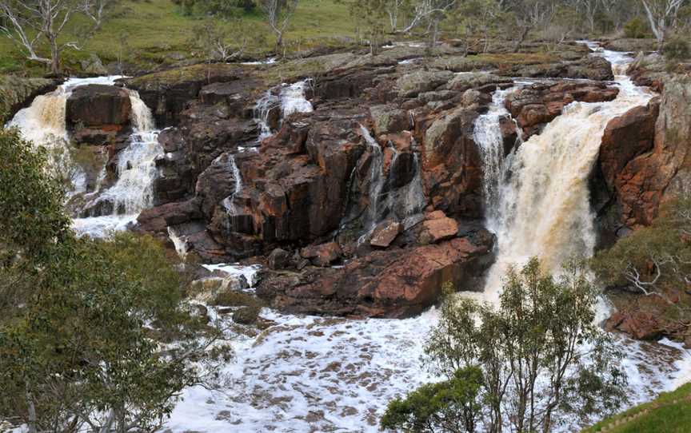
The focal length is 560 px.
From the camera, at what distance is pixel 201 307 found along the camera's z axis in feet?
83.2

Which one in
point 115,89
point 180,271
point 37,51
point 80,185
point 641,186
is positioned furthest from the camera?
point 37,51

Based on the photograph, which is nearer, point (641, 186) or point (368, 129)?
point (641, 186)

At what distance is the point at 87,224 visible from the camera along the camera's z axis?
141 ft

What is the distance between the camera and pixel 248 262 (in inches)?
1575

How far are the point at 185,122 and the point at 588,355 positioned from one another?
41.7m

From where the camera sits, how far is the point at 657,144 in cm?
3344

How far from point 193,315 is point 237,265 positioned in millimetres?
16162

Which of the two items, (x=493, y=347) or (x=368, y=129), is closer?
(x=493, y=347)

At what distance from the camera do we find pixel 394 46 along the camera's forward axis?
7844 cm

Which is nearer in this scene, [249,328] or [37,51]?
[249,328]

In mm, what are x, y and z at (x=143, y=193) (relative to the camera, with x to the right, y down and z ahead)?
(-16823, -1899, 46812)

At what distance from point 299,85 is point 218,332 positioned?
41.0 metres

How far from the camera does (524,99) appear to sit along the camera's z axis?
42219mm

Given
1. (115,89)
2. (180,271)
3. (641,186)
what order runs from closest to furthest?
(180,271) → (641,186) → (115,89)

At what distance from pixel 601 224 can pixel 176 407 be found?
87.5 ft

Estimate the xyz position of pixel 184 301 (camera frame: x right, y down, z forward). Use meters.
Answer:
(-6.62, 3.50, 23.08)

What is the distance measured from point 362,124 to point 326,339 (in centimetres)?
2015

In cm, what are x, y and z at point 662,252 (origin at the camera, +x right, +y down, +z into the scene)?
(1408, 158, 2495)

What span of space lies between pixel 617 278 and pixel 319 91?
3707 centimetres

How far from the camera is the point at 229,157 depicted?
4603 cm

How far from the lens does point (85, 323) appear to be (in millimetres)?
14344

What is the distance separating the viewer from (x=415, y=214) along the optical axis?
39.6 m
